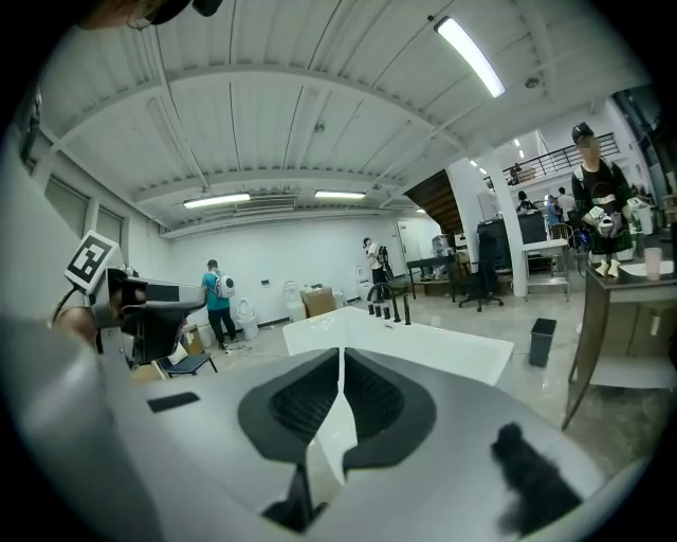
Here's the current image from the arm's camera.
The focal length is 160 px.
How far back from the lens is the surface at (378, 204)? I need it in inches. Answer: Approximately 195.1in
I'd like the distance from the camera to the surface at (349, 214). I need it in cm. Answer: Approximately 448.7cm
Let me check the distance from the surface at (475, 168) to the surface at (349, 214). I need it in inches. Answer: Approximately 170.9in
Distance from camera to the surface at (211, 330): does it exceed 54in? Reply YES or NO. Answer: YES
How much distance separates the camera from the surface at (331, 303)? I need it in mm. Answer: Approximately 3554mm
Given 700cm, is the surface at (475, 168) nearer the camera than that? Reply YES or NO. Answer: YES
